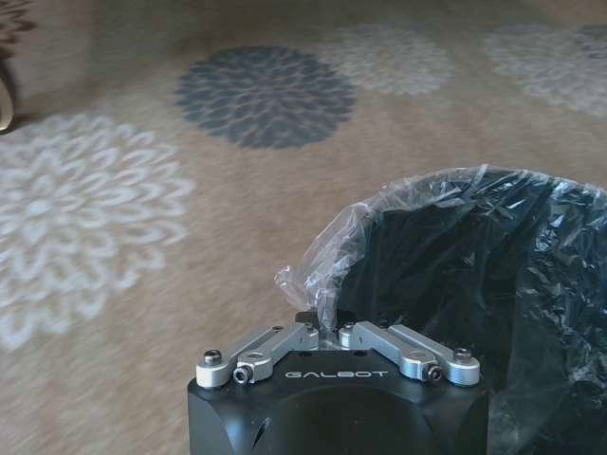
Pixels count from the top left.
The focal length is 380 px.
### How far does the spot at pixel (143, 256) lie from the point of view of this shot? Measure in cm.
I'd say 53.0 cm.

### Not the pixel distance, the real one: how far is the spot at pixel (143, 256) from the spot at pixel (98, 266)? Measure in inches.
I'd say 2.4 in.

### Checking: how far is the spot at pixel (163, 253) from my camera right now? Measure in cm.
I'd say 53.7 cm.

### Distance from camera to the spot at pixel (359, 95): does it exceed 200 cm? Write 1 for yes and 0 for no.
0

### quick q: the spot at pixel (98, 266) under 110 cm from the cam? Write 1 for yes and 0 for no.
1

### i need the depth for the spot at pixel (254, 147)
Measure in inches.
27.0 in or so.

